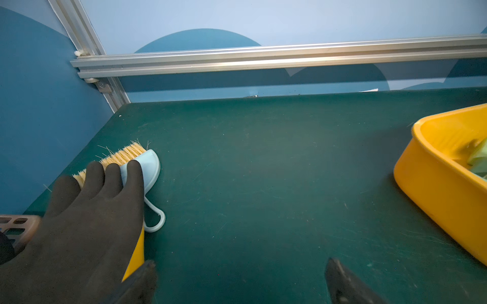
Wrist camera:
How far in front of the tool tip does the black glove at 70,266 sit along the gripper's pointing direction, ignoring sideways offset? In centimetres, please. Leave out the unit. 2.0
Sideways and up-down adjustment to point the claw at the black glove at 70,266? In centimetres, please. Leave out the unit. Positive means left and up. [13.1, -3.8]
